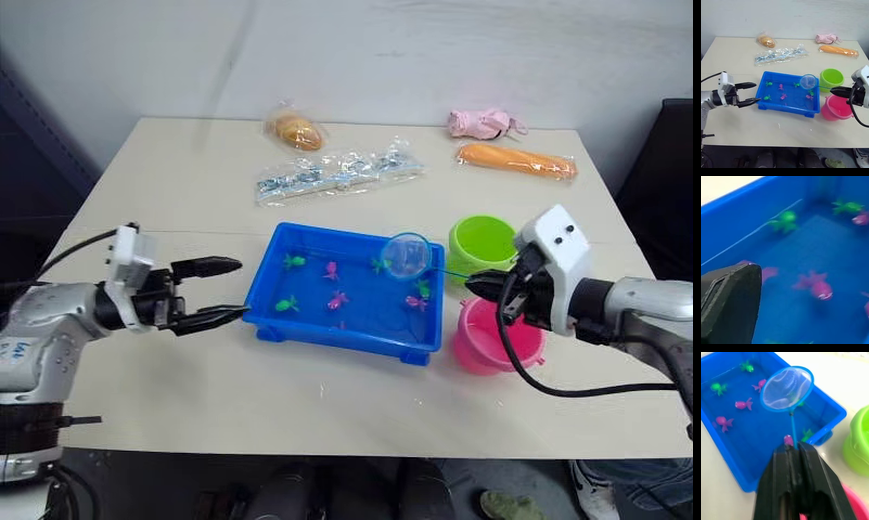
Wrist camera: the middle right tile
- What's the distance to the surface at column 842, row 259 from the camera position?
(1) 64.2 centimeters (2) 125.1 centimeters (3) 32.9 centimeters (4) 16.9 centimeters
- 3
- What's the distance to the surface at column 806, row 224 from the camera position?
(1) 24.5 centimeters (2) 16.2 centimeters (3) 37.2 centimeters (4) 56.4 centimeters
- 3
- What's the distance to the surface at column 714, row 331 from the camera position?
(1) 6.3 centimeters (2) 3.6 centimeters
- 1
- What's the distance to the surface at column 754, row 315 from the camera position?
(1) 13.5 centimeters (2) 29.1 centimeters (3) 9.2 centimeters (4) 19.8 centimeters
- 3
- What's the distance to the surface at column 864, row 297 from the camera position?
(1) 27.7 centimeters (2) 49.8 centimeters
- 1
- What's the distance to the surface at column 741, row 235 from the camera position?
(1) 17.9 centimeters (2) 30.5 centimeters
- 2
